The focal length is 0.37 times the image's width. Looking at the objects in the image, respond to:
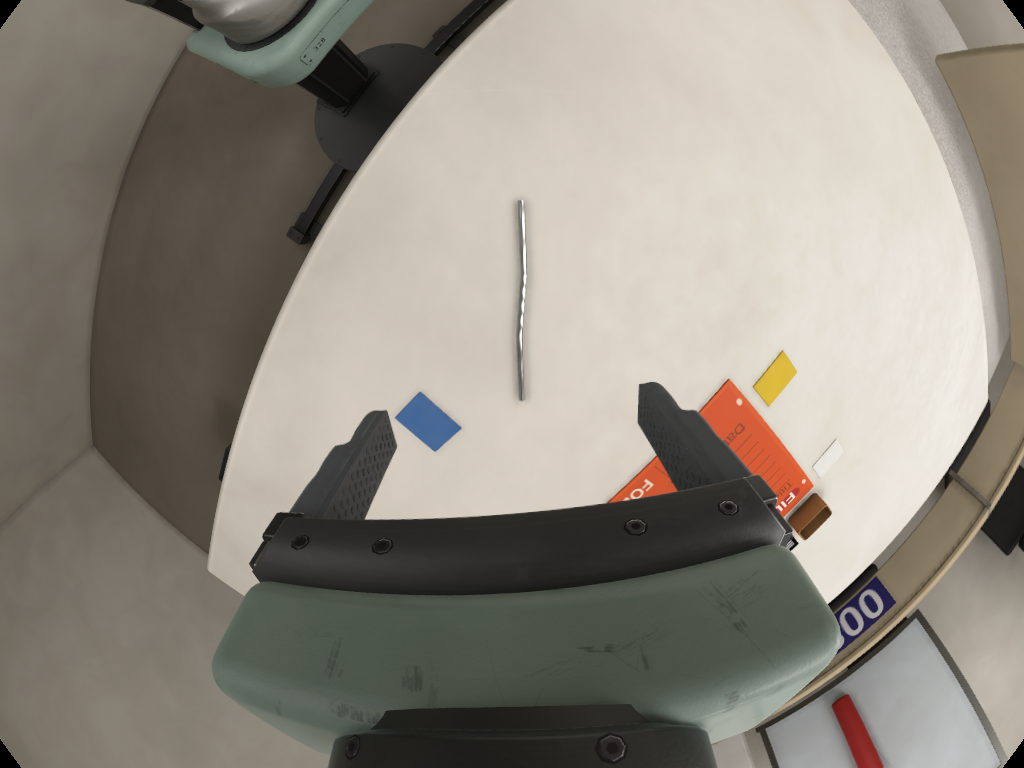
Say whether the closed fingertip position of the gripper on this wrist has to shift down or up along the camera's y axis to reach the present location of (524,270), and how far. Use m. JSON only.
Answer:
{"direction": "up", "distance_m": 0.152}

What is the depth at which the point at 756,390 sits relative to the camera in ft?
1.674

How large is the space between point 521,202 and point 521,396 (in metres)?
0.250

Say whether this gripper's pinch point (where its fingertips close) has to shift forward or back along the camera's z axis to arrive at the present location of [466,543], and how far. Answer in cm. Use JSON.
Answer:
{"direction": "back", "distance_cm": 9.5}

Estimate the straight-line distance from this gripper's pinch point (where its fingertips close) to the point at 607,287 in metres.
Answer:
0.345

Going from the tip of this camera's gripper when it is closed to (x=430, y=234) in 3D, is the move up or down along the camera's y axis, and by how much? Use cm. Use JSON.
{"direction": "up", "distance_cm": 19.8}

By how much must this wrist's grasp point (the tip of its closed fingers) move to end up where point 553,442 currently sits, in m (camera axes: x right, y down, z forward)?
(0.060, 0.071, 0.378)

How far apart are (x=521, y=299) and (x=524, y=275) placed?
0.030m

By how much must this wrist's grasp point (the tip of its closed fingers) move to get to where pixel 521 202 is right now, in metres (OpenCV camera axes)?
(0.010, -0.229, 0.245)

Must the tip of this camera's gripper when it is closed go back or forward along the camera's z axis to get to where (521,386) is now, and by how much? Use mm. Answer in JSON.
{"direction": "forward", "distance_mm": 335}

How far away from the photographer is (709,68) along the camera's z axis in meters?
0.331

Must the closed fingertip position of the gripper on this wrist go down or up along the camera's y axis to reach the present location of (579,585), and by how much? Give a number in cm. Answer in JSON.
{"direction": "down", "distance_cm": 2.0}

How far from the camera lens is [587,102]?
364mm

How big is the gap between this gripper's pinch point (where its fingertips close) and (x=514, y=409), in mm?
357

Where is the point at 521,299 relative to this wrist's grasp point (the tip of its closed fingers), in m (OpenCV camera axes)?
(0.011, -0.118, 0.291)

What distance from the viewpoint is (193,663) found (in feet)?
3.905

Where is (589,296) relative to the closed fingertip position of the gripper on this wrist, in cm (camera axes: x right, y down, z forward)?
(9.7, -12.5, 29.7)

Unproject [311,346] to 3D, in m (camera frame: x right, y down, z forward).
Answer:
(-0.285, -0.053, 0.480)

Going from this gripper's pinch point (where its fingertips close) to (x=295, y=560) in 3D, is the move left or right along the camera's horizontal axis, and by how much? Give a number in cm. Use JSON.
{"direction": "left", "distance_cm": 4.6}
